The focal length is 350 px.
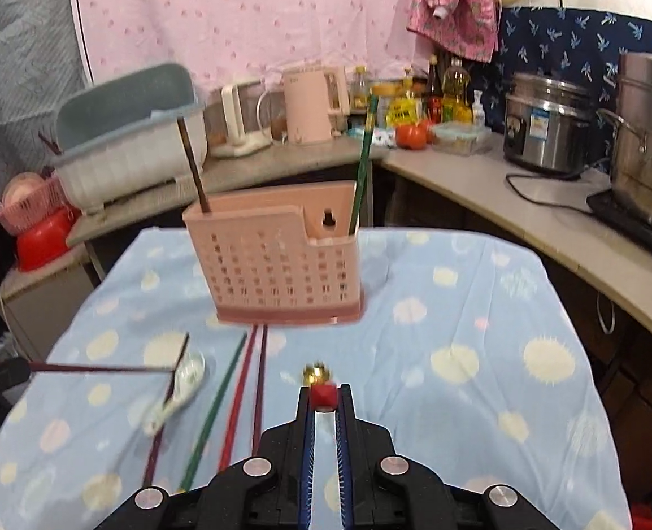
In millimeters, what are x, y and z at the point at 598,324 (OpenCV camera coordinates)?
(495, 87, 490)

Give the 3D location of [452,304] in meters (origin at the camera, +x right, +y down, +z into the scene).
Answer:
(0.154, 0.045, 0.408)

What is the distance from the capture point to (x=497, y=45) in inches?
38.49

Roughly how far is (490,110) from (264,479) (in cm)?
150.2

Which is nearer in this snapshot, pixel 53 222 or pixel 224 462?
pixel 224 462

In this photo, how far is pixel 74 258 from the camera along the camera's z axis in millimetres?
727

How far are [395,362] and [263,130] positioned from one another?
2.802ft

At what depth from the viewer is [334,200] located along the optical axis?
0.393 metres

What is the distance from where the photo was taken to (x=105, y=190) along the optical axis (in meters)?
0.729

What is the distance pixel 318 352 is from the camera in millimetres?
372

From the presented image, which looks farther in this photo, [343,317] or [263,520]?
[343,317]

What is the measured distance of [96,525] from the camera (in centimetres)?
19.8

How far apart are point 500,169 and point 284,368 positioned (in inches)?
30.09

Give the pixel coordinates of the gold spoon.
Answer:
(317,371)

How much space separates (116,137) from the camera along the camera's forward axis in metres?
0.669

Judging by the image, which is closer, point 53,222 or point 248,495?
point 248,495

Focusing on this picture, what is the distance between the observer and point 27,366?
173 mm

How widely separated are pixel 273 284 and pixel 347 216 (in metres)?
0.114
